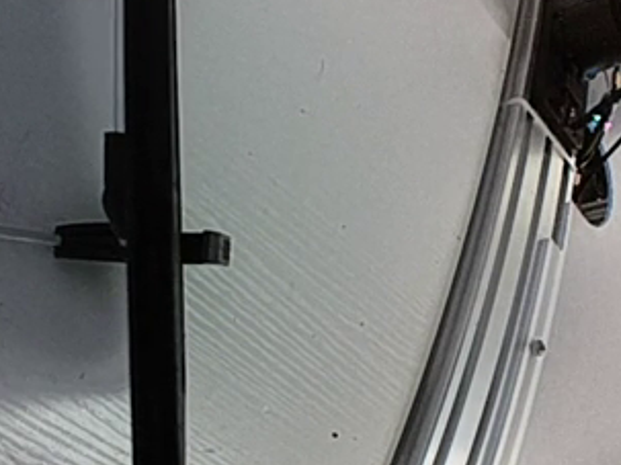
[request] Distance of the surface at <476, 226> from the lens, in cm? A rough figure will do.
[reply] ~47 centimeters.
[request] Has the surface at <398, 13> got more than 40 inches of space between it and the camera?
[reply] No.
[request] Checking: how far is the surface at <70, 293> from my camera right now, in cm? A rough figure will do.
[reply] ~27 centimeters.
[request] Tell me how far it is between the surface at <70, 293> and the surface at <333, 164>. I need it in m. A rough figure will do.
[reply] ~0.17 meters.
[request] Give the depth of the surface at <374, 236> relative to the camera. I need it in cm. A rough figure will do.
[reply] ~39 centimeters.
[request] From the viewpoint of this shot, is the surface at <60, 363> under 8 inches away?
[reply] No.
